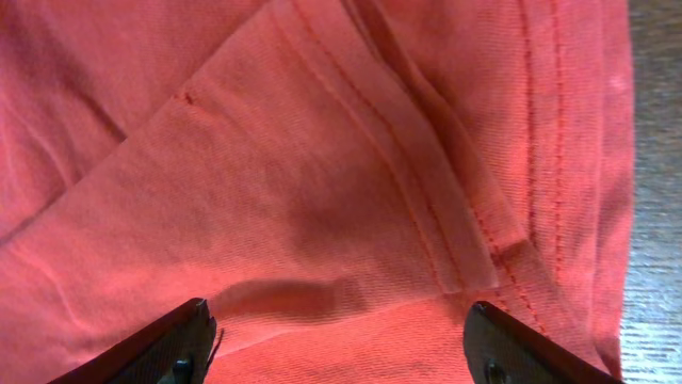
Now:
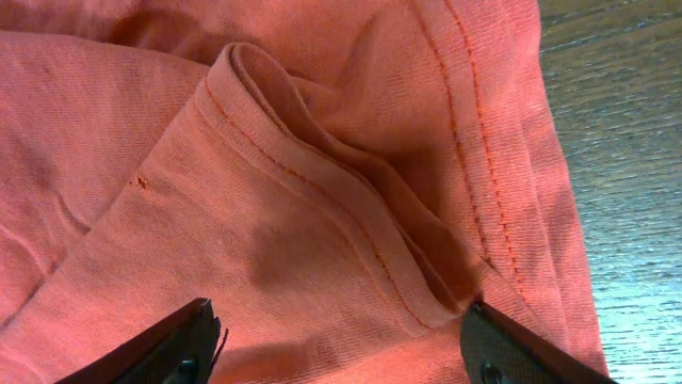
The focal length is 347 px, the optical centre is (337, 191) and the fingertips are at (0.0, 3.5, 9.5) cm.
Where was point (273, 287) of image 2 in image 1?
[311, 225]
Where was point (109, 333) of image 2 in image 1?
[130, 249]
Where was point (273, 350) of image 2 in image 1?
[299, 286]
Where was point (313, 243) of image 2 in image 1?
[362, 186]
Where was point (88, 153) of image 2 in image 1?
[131, 52]
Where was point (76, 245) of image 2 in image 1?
[107, 154]
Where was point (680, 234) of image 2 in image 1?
out of view
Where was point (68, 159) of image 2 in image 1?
[102, 58]
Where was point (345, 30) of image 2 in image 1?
out of view
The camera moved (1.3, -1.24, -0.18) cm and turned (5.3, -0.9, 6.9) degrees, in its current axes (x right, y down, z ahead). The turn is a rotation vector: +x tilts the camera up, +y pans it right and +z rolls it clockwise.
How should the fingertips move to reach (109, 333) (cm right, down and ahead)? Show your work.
In image 1: (130, 249)
Lens distortion: small
With the camera's turn undone = (130, 249) rotated by (-5.3, 0.9, -6.9) degrees = (143, 307)
Parallax in x = 143 - 109 = 34 px
Pixels from centre = 143 - 337 = -194 px
Depth = (focal length * move right - pixels from centre * move ahead) / parallax = (347 * 1.3 - (-194) * (-0.18)) / 34 = (451.1 - 34.92) / 34 = 416.18 / 34 = 12.2 cm
Right of the camera = (x - centre x) * depth / focal length = (109 - 337) * 12.2 / 347 = -8.0 cm
Down from the camera = (y - centre y) * depth / focal length = (333 - 191) * 12.2 / 347 = 5.0 cm
From the fingertips = (right, down, depth) - fingertips = (-8.0, 5.0, 12.2) - (0.0, 3.5, 9.5) = (-8.0, 1.5, 2.7) cm
Would closing now pinch that exact spot? no
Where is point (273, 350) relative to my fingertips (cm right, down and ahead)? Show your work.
In image 1: (299, 286)
Lens distortion: small
With the camera's turn undone = (299, 286) rotated by (-5.3, 0.9, -6.9) degrees = (317, 325)
Parallax in x = 317 - 273 = 44 px
Pixels from centre = 317 - 337 = -20 px
Depth = (focal length * move right - pixels from centre * move ahead) / parallax = (347 * 1.3 - (-20) * (-0.18)) / 44 = (451.1 - 3.6) / 44 = 447.5 / 44 = 10.2 cm
Right of the camera = (x - centre x) * depth / focal length = (273 - 337) * 10.2 / 347 = -1.9 cm
Down from the camera = (y - centre y) * depth / focal length = (350 - 191) * 10.2 / 347 = 4.7 cm
From the fingertips = (right, down, depth) - fingertips = (-1.9, 4.7, 10.2) - (0.0, 3.5, 9.5) = (-1.9, 1.2, 0.7) cm
Would closing now pinch that exact spot? maybe
